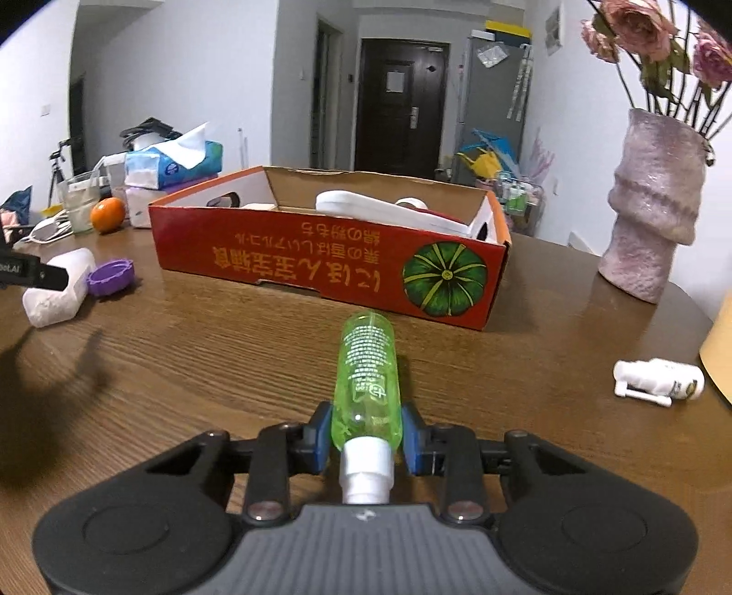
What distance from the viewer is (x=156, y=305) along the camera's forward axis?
0.822ft

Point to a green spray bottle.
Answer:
[368, 366]

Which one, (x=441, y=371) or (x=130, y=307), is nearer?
(x=441, y=371)

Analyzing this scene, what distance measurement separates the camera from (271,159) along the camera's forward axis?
2438mm

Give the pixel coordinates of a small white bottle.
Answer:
[659,382]

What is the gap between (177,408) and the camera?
0.17 meters

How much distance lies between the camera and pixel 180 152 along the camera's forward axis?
387 mm

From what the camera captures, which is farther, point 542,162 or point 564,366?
point 542,162

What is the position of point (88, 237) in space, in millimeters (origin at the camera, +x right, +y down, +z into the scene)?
(-461, -154, 408)

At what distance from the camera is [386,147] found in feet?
13.40

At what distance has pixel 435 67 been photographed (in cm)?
331.1

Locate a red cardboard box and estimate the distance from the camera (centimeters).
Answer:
[320,266], 25.1 centimeters

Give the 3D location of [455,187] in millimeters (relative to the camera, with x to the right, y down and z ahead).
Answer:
(111, -179, 391)

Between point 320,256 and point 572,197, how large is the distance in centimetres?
142.2

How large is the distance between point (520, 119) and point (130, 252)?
2877 mm

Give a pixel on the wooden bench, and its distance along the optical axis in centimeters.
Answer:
(229, 357), 20.6 centimeters

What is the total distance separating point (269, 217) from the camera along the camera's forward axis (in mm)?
238

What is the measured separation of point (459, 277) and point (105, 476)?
0.25 meters

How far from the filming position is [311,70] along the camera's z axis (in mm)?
2568

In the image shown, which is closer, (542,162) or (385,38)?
(542,162)

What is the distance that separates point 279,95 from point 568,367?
2.91m
